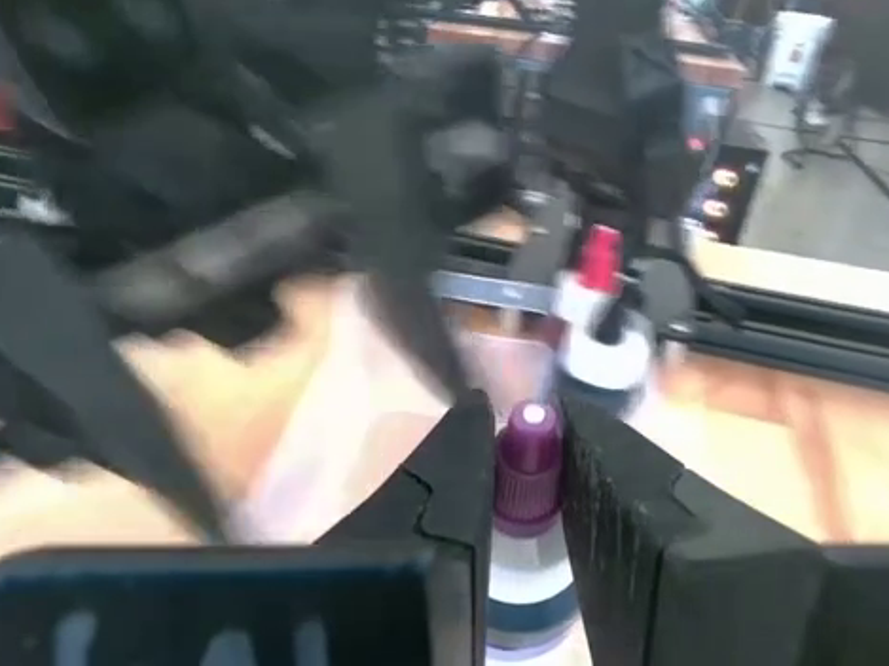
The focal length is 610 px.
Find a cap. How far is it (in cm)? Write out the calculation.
Pixel: (529, 439)
Opposite edges: (528, 403), (528, 536)
Size in the image = 536 - 403 = 133 px
Physical size ≈ 2.2 cm
Distance from the camera = focal length * physical size / size in the image = 610 * 2.2 / 133 = 10.1 cm
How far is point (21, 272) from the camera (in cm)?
11.6
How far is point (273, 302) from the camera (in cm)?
16.9
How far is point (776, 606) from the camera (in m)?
0.041
